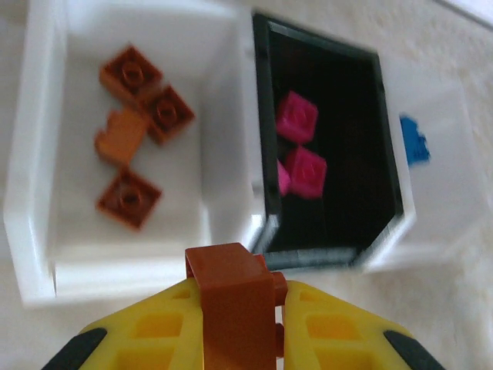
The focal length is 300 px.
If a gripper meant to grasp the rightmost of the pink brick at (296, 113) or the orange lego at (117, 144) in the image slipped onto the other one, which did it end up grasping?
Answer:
the orange lego
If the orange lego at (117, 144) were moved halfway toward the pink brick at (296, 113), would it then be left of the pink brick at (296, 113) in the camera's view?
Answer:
yes
